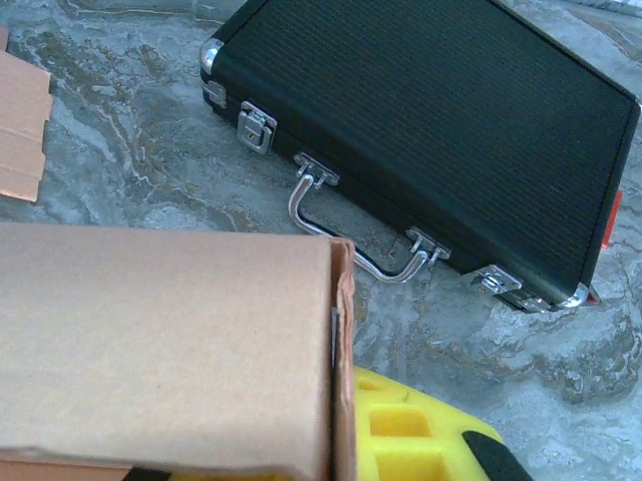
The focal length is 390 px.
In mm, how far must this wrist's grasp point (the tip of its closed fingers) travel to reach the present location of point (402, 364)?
199

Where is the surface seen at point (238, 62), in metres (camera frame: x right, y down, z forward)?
(-0.052, -0.110, 0.241)

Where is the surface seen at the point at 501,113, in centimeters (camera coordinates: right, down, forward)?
(12.8, -9.1, 27.8)

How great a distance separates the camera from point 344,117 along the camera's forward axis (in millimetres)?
247

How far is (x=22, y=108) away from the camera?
0.831ft

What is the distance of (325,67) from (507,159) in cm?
13.8

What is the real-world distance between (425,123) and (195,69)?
0.184 metres

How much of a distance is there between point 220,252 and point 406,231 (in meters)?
0.212

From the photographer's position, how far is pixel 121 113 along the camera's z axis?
28.2 centimetres

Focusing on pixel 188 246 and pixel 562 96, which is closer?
pixel 188 246

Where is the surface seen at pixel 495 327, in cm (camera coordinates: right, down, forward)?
(13.4, 6.7, 30.3)

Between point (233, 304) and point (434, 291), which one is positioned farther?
point (434, 291)

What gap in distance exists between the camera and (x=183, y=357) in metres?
0.066

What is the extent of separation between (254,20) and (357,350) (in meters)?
0.230

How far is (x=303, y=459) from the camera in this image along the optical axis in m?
0.056

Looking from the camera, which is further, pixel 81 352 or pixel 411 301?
pixel 411 301

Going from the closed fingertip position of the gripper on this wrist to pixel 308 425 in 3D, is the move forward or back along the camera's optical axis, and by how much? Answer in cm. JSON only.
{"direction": "back", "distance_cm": 3.4}

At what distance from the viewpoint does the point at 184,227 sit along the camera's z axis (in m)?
0.269

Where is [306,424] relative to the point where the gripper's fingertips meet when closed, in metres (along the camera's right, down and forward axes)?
(-0.003, -0.007, -0.034)

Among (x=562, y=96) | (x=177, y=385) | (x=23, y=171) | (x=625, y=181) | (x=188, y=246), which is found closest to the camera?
(x=177, y=385)

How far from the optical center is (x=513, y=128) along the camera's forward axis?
0.908 feet

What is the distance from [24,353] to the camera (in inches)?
2.59

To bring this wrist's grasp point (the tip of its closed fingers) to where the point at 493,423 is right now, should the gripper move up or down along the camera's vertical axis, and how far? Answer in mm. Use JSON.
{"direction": "down", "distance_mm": 96}

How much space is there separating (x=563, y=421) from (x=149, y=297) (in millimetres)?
332

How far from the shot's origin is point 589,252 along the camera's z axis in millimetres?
261

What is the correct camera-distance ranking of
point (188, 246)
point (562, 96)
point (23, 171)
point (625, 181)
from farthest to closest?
point (625, 181), point (562, 96), point (23, 171), point (188, 246)

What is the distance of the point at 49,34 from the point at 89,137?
9.0 centimetres
